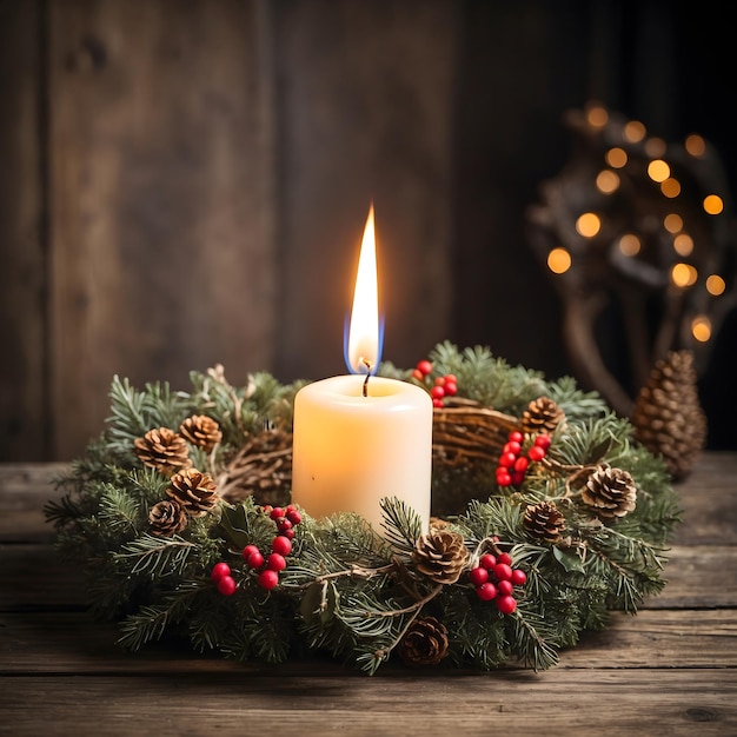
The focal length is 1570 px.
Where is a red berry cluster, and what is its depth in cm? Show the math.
Location: (258, 556)
Opposite edges: (223, 595), (300, 515)
Size in the image = sqrt((300 - 223)**2 + (595 - 515)**2) = 111 px
Actual size ~ 5.1 cm
Depth = focal length * actual size / size in the image = 1570 * 5.1 / 111 = 72.1 cm
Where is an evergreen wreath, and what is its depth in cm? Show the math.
Location: (351, 578)
Opposite edges: (50, 522), (676, 522)
Size in the image = 676 - 50 = 626 px
Actual size ~ 30.2 cm
Depth = focal length * actual size / size in the image = 1570 * 30.2 / 626 = 75.7 cm
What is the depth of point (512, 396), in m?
0.928
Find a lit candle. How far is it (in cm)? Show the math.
Location: (363, 423)
Opposite edges: (360, 515), (372, 206)
Size in the image = sqrt((372 - 360)**2 + (515 - 206)**2) = 309 px
Actual size ~ 15.5 cm
Depth = focal length * actual size / size in the image = 1570 * 15.5 / 309 = 78.8 cm
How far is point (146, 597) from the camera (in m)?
0.779
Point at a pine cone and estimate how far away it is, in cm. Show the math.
Location: (671, 413)
Opposite edges: (670, 352), (675, 478)
Size in the image = sqrt((675 - 670)**2 + (478 - 352)**2) = 126 px
Actual size ~ 8.3 cm
Depth = focal length * actual size / size in the image = 1570 * 8.3 / 126 = 103.4 cm
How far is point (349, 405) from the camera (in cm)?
77.9
